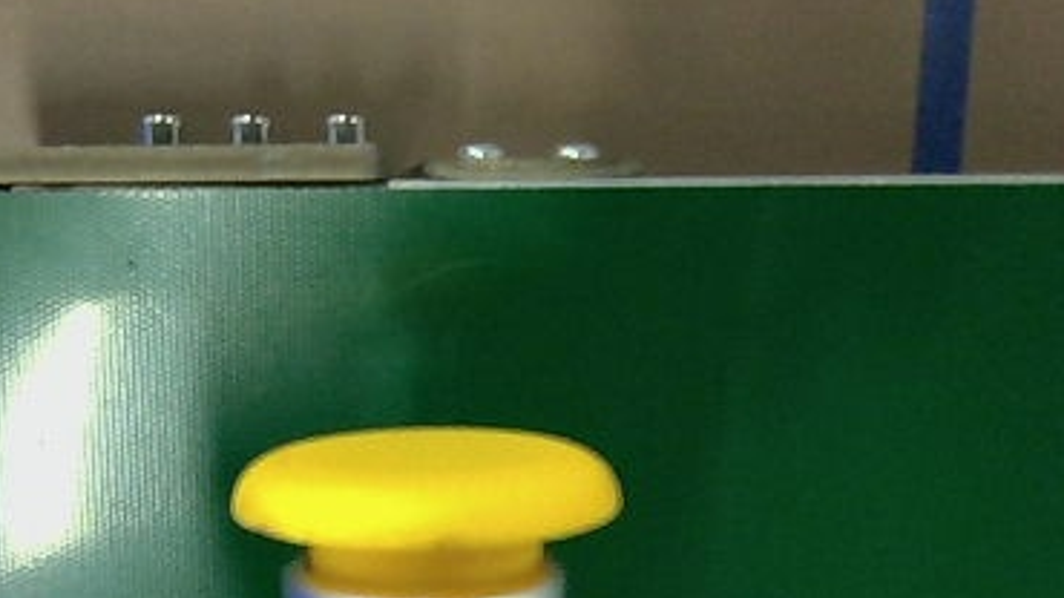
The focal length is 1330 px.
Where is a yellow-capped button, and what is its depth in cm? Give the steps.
Position in the image: (441, 513)
Edge pixels: (234, 513), (616, 513)
Apparent size = 616 - 234 = 382 px
True size: about 4.2 cm
Distance = focal length * true size / apparent size = 1330 * 4.2 / 382 = 14.6 cm
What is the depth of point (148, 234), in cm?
20.4
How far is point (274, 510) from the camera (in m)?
0.141
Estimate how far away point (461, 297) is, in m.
0.206
